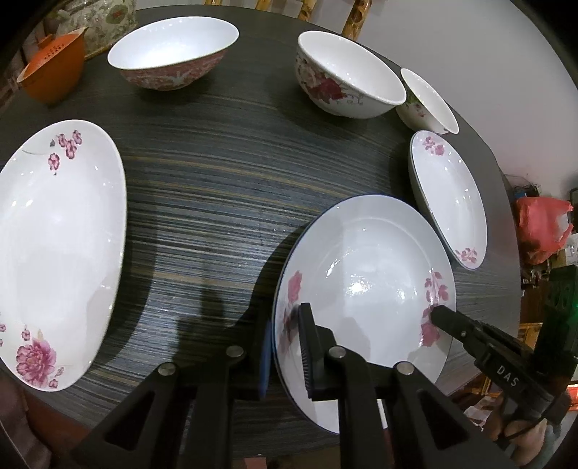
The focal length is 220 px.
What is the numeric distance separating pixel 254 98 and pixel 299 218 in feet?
0.397

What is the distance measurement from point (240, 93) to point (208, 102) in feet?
0.100

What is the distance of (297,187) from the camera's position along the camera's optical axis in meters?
0.160

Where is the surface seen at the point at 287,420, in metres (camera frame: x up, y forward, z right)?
(-0.122, 0.124, 0.001)

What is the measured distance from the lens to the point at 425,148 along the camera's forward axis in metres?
0.210

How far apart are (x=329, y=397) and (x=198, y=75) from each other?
0.221 m

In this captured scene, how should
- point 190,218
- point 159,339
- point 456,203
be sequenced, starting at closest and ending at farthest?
point 159,339
point 190,218
point 456,203

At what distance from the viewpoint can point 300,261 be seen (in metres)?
0.124

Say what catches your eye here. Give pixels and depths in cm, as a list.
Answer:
- dark round table [217, 188]: 14.1 cm
- blue-rimmed white round ceramic plate [365, 281]: 15.3 cm

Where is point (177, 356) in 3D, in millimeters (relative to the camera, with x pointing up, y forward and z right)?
(-66, 113, -66)

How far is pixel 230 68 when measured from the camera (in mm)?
167

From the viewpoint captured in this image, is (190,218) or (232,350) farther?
(190,218)

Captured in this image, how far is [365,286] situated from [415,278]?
0.055 metres

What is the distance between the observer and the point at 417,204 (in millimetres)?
186

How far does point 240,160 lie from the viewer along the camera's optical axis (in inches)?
5.89

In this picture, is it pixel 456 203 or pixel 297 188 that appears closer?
pixel 297 188

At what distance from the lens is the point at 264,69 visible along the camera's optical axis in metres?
0.179

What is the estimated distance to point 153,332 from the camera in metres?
0.111
